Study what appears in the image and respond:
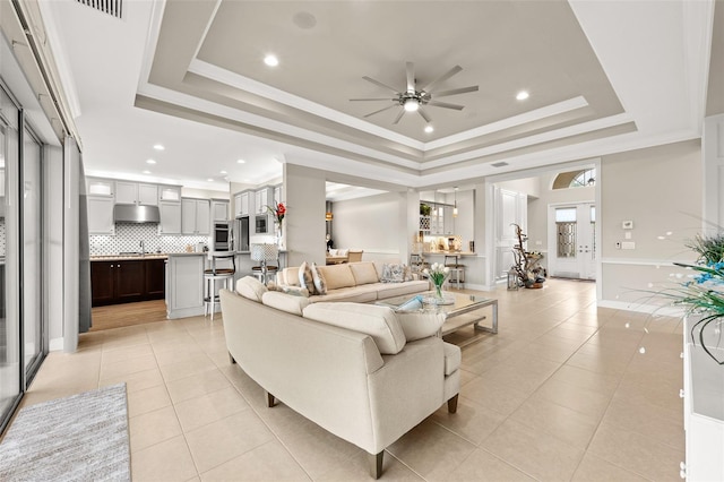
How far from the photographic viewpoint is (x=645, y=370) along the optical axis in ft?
9.64

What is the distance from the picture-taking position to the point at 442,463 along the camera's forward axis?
5.79 ft

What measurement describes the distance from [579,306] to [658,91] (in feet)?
12.3

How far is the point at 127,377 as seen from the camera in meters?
2.88

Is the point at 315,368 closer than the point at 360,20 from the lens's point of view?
Yes

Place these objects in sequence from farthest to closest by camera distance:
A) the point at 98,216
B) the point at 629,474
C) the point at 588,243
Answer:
1. the point at 588,243
2. the point at 98,216
3. the point at 629,474

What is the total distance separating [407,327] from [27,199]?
11.9 ft

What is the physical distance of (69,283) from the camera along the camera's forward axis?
3482 millimetres

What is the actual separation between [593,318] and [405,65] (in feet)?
15.2

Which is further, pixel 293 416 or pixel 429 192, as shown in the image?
pixel 429 192

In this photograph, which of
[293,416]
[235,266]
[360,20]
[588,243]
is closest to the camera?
[293,416]

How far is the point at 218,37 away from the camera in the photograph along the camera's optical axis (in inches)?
121

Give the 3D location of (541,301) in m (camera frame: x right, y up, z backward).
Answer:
(3.55, -1.20, -6.21)

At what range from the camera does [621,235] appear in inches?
212

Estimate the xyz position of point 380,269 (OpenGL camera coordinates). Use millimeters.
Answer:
(351, -542, -5898)

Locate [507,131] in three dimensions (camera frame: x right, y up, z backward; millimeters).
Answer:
(2461, 1848, -5312)

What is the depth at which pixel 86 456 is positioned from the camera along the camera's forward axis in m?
1.84

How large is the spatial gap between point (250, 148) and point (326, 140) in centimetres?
130

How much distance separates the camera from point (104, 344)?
3.78 metres

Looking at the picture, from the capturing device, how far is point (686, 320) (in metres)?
1.68

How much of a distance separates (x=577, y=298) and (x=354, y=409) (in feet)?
21.8

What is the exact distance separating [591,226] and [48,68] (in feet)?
37.7

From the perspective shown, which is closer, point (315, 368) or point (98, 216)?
point (315, 368)
